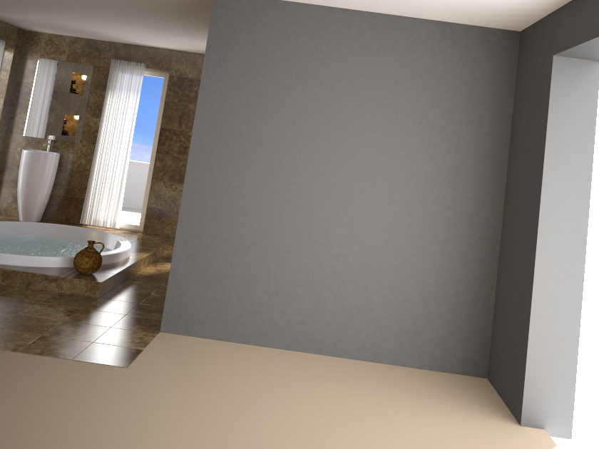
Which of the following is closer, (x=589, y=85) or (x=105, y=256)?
(x=589, y=85)

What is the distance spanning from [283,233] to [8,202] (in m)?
5.49

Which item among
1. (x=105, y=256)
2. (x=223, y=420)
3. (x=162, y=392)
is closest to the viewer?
(x=223, y=420)

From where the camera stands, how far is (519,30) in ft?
14.2

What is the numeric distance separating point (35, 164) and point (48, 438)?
18.7 feet

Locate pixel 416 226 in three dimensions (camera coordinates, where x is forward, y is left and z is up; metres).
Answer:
(4.57, -0.85, -0.01)

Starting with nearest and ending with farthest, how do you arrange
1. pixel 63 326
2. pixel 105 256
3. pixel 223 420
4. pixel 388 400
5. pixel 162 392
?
1. pixel 223 420
2. pixel 162 392
3. pixel 388 400
4. pixel 63 326
5. pixel 105 256

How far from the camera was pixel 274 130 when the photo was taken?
453 cm

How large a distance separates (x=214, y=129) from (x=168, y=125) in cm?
404

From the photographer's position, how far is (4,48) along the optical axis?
8.14 metres

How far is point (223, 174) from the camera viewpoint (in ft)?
15.0

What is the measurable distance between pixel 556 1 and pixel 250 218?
2559mm

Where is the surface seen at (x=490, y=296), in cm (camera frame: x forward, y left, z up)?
(461, -136, -50)

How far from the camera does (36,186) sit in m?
8.13

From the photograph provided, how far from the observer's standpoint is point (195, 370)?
413 cm

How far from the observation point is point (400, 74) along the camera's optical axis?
4.45 meters

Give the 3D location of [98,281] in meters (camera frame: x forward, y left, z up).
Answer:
(5.35, 1.63, -0.44)

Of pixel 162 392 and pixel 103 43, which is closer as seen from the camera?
pixel 162 392

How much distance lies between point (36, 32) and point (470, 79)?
21.2 ft

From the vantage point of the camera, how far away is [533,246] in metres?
3.85

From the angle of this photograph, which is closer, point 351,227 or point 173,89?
point 351,227

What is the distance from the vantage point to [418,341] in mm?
4667

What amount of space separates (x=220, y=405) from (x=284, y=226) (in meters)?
1.36
